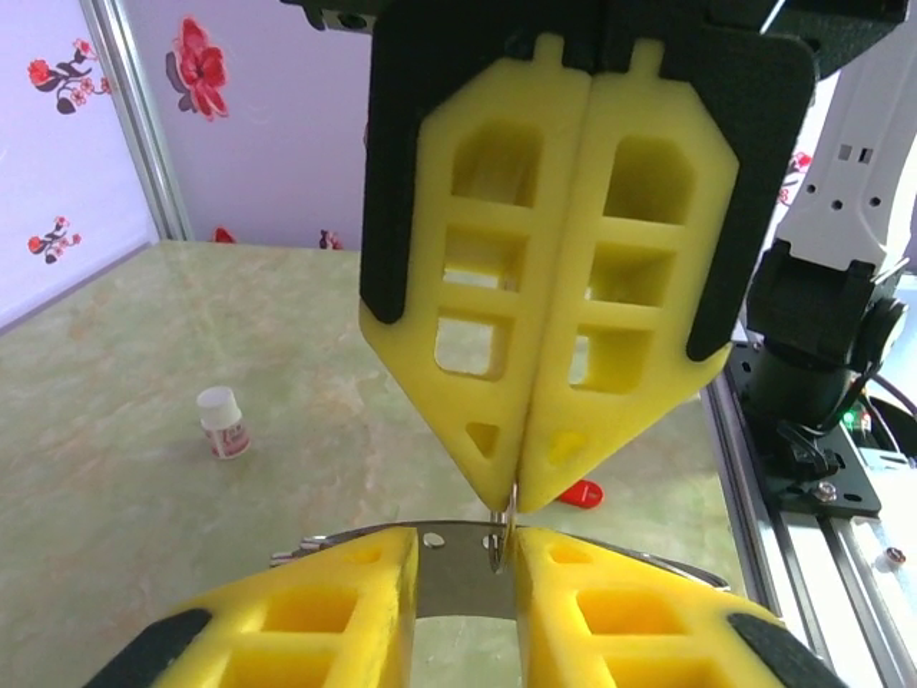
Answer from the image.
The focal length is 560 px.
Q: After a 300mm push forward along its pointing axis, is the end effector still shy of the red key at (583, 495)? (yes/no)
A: No
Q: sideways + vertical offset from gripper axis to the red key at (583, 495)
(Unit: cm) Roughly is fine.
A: It's 8cm right and 20cm down in the gripper's frame.
